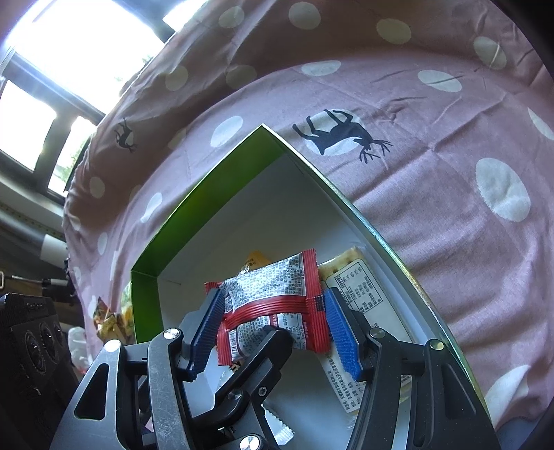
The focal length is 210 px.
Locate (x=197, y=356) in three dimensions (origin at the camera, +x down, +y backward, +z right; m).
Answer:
(0.046, -0.069, -0.030)

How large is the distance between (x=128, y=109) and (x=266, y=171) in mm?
507

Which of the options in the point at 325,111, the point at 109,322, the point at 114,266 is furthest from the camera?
the point at 114,266

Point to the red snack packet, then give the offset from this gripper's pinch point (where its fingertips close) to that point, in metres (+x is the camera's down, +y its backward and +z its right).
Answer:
[277, 305], offset (0.001, 0.015, 0.000)

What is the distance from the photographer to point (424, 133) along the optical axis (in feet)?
0.505

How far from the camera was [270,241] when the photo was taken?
187mm

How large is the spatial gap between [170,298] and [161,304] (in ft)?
0.056

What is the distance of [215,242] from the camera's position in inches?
8.35

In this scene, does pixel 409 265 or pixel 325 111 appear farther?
pixel 325 111

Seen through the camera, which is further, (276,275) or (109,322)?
(109,322)

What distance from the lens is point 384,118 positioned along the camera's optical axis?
181mm

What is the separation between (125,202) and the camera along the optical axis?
1.594ft

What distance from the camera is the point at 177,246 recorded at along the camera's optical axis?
0.649 ft

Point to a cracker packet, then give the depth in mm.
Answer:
[357,287], 120 mm

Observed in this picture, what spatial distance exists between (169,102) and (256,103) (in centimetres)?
24.6

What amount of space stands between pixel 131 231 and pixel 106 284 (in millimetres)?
173

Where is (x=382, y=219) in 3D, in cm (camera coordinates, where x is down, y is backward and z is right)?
(-1.3, -15.0, 8.3)

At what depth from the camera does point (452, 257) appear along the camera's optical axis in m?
0.112

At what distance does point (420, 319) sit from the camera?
3.50 inches
